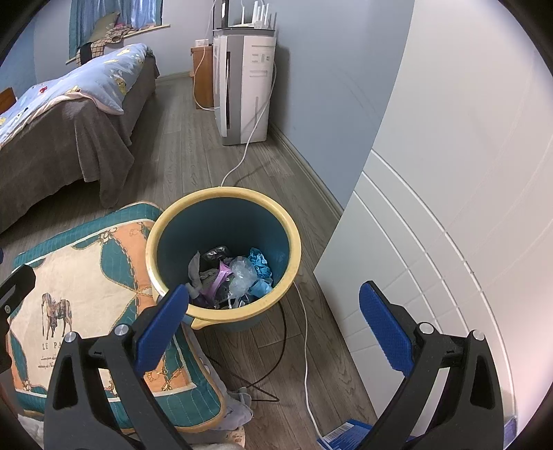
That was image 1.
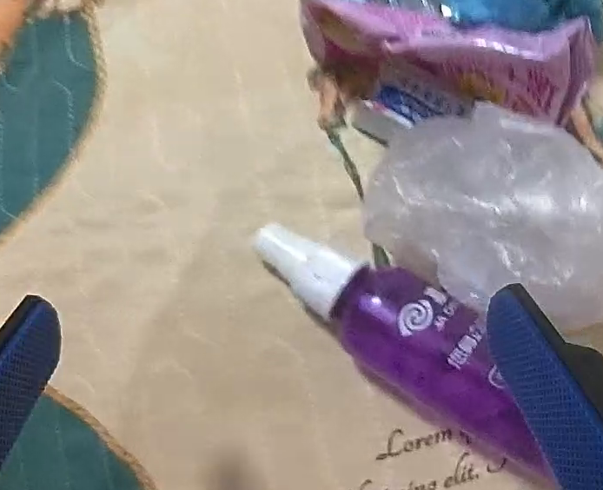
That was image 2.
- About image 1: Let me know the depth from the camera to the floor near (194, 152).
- Approximately 96.8 centimetres
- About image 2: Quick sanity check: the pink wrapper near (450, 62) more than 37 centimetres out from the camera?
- No
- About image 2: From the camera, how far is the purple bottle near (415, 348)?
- Approximately 15.1 centimetres
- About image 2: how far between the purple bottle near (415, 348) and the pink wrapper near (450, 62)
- Approximately 9.2 centimetres
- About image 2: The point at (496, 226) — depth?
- Approximately 14.0 centimetres
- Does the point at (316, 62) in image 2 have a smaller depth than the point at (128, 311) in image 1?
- Yes
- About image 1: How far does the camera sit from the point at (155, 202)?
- Approximately 73.4 centimetres
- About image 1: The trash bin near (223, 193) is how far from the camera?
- Approximately 41.4 centimetres
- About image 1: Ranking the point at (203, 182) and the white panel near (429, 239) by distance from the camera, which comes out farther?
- The point at (203, 182)
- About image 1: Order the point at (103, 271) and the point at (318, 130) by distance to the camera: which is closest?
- The point at (103, 271)
